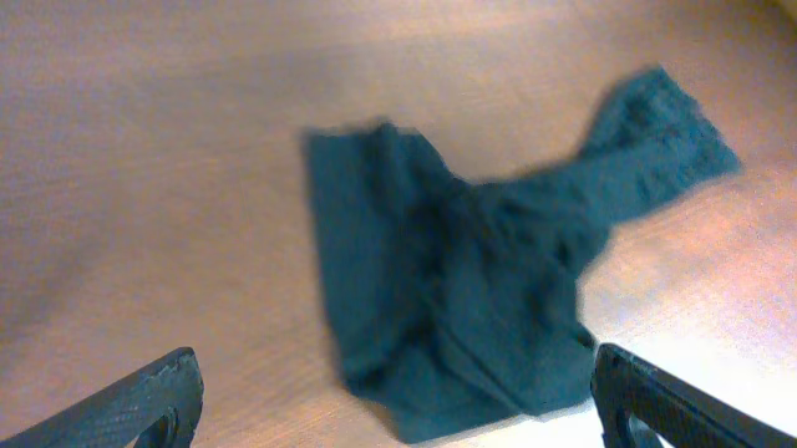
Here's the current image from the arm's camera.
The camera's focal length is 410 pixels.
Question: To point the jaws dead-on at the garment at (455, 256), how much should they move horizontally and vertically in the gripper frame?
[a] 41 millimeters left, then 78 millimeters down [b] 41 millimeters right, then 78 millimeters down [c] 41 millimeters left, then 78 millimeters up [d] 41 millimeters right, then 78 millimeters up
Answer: b

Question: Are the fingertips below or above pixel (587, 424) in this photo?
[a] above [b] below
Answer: a

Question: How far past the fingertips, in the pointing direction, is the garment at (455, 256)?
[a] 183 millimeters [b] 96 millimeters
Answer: a

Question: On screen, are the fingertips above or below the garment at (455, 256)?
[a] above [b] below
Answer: b

